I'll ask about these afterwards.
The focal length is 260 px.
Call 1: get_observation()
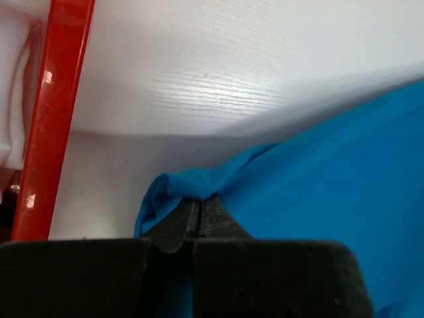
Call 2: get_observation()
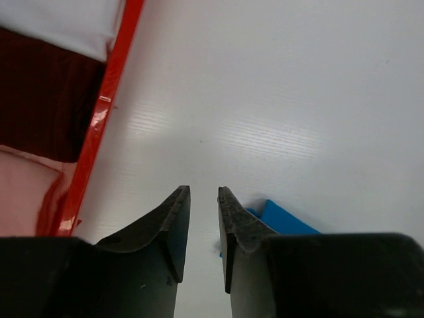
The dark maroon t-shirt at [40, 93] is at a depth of 26.0 centimeters.
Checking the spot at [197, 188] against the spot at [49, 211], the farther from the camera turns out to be the spot at [197, 188].
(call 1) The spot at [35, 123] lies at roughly 10.4 centimeters from the camera.
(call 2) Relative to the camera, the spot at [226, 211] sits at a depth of 10.2 centimeters.
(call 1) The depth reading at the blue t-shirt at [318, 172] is 26.7 centimeters.
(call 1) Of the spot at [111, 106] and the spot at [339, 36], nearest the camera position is the spot at [111, 106].
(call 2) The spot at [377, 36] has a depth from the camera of 38.0 centimeters.
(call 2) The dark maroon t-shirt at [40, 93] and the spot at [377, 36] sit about 45.0 centimeters from each other.
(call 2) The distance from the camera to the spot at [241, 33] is 34.0 centimeters.
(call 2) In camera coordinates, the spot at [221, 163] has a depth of 35.0 centimeters.
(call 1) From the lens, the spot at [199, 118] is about 21.0 centimeters away.
